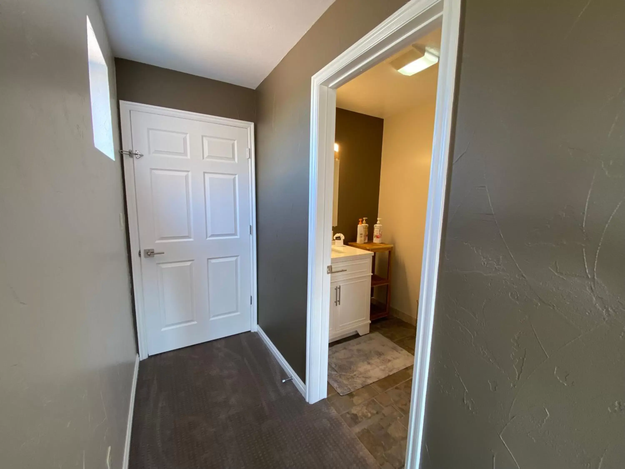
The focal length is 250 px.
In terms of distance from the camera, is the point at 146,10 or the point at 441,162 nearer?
the point at 441,162

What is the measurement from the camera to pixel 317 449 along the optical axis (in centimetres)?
139

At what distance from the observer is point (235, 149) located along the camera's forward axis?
227 centimetres

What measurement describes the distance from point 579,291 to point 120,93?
262 cm

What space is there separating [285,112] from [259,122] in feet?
1.88

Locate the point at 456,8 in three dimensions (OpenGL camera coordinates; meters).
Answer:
(0.42, 0.66, -0.74)

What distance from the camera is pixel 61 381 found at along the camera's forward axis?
23.1 inches

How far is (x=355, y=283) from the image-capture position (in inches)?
95.0

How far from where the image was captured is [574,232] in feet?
1.85

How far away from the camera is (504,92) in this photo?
66 cm

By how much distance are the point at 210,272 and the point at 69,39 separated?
5.92 feet

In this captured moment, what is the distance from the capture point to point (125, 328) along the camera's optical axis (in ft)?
5.16

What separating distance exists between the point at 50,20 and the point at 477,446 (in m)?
1.69

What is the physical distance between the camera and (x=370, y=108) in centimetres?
270

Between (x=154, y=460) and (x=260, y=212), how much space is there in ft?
5.74

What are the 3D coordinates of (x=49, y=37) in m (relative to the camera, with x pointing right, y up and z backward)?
(-0.68, 0.51, -0.65)

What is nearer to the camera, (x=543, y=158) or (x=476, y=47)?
(x=543, y=158)

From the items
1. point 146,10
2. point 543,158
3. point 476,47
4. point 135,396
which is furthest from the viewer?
point 135,396

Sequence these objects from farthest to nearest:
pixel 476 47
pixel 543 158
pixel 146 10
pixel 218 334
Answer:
pixel 218 334 → pixel 146 10 → pixel 476 47 → pixel 543 158

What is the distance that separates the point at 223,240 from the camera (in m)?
2.33

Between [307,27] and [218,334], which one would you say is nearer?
[307,27]

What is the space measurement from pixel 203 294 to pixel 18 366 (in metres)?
1.97

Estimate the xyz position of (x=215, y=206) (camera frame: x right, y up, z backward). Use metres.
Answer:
(-0.86, 0.25, -2.26)
